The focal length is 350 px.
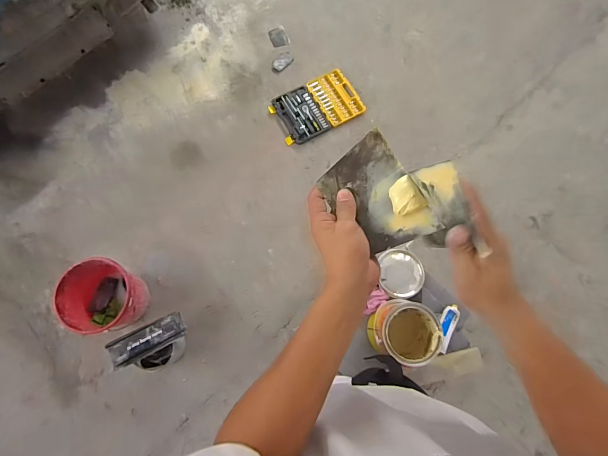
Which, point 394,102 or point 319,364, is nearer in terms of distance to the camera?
point 319,364

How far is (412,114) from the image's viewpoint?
5.994 ft

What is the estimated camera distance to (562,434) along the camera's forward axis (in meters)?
0.362

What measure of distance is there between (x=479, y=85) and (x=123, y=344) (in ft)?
6.643

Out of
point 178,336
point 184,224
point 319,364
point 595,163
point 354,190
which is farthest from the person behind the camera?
point 595,163

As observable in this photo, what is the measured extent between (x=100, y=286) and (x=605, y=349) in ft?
7.166

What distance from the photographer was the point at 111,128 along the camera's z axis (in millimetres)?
1739

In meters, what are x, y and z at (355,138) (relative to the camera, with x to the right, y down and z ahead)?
(0.254, -0.444, 1.752)

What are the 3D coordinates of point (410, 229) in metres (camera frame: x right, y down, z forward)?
(0.123, 0.002, 0.407)

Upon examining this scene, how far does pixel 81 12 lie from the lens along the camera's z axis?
1.239 m

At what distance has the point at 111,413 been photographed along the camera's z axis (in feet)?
4.672

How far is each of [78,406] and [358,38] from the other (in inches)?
84.54

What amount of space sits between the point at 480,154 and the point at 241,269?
4.428 ft

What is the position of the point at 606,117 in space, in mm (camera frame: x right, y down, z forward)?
(1550, -565, 1809)

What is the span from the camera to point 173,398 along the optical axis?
1.418m

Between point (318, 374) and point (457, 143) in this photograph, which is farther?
point (457, 143)

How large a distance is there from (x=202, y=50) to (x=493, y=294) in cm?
198.7

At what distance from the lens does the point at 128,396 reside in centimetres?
143.6

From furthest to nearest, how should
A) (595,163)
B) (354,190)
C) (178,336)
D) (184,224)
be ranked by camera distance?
1. (595,163)
2. (184,224)
3. (178,336)
4. (354,190)

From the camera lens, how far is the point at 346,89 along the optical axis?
5.942 ft

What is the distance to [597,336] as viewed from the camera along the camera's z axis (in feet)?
5.216

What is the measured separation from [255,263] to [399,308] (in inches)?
30.51
